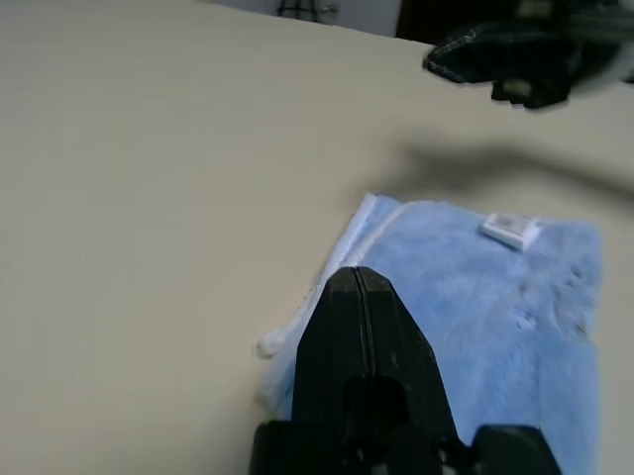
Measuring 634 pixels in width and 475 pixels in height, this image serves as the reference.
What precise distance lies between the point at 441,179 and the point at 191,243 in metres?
0.194

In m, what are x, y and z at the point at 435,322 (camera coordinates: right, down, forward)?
(0.052, 0.036, 0.170)

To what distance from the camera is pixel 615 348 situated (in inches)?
7.86

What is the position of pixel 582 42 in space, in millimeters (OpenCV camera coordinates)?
(148, -110, 215)

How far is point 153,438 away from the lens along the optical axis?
0.507ft

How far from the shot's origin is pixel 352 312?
9.6cm

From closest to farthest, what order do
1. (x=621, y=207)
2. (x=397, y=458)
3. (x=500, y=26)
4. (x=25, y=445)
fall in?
1. (x=397, y=458)
2. (x=25, y=445)
3. (x=500, y=26)
4. (x=621, y=207)

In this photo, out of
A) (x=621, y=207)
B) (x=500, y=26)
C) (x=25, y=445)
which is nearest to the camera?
(x=25, y=445)

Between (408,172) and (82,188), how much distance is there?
242 mm

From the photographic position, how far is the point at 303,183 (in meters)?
0.292

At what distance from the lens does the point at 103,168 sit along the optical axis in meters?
0.292

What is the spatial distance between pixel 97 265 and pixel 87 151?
0.439 ft

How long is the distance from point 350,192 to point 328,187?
0.054 feet

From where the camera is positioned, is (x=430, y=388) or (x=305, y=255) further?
(x=305, y=255)

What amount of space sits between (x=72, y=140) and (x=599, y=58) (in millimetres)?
376

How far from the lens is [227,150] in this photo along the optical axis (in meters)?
0.321

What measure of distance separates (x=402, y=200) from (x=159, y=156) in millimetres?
192

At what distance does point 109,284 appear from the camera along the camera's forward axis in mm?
211

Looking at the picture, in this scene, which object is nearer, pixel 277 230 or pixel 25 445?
pixel 25 445

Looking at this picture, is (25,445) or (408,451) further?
(25,445)

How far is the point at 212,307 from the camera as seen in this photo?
204mm

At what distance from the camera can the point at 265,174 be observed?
11.69 inches

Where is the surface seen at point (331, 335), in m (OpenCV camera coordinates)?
(0.003, 0.022, 0.089)
